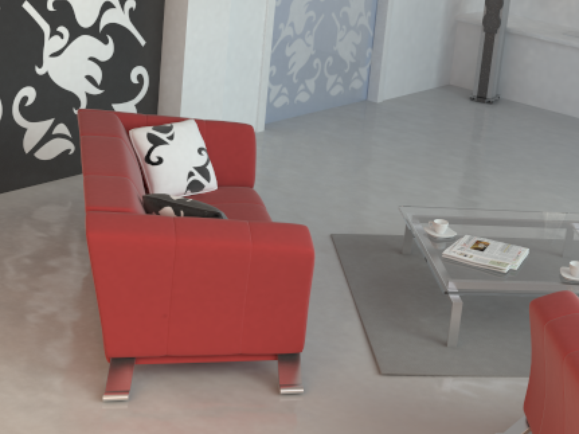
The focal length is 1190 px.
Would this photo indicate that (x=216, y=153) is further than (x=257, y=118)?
No

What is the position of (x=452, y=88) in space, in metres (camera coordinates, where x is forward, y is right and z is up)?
(10.64, 1.46, 1.16)

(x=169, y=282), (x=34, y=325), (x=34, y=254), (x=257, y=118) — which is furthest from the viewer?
(x=257, y=118)

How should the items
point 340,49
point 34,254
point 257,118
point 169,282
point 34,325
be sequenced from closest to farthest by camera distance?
point 169,282 < point 34,325 < point 34,254 < point 257,118 < point 340,49

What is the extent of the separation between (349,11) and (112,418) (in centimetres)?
527

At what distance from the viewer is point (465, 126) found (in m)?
9.42

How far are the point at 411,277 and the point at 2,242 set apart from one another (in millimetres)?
2138

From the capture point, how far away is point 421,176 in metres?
8.09

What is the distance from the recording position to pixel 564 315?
441cm

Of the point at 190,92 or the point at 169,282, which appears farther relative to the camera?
the point at 190,92

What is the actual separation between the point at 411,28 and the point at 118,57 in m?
3.31

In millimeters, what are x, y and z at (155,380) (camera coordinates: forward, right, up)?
(5165, -549, -676)

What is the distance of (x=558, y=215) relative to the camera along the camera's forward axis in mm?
6653

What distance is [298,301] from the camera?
201 inches

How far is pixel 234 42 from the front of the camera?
8.30m

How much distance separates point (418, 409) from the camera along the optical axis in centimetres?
508

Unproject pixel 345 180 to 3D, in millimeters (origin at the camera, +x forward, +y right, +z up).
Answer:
(7875, 372, 238)

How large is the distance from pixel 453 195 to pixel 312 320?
226 centimetres

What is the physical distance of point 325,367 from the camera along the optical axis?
17.6ft

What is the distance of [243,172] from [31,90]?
1489 mm

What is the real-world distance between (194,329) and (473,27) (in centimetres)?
618

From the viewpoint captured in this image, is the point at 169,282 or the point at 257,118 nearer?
the point at 169,282

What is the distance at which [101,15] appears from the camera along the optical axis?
7.30 m
